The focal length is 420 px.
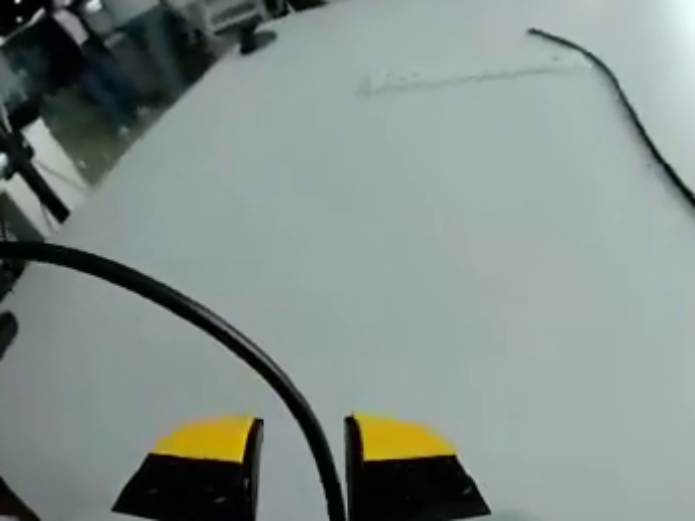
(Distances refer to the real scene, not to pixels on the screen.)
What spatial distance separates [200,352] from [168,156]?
15.78 inches

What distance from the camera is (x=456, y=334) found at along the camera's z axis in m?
0.259

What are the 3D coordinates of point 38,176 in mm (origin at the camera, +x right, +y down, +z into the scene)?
(-582, -148, 635)

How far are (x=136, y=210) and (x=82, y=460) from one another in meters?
0.344

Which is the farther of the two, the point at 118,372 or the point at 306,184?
the point at 306,184

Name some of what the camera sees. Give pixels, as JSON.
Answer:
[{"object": "black cable", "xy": [152, 288]}]

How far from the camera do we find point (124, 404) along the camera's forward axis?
0.286m

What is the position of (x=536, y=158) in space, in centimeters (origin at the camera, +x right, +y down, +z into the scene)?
(17.0, -8.5, 34.2)

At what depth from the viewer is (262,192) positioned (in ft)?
1.434

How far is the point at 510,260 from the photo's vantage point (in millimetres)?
282

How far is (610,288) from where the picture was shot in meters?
0.239

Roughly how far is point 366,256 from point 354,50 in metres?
0.482

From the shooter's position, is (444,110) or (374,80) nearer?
(444,110)

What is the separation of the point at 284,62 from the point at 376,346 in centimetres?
64.4

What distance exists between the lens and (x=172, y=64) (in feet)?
10.158

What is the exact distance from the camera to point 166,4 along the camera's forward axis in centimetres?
282.7

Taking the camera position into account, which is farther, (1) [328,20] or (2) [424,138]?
(1) [328,20]

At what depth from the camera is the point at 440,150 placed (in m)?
0.392
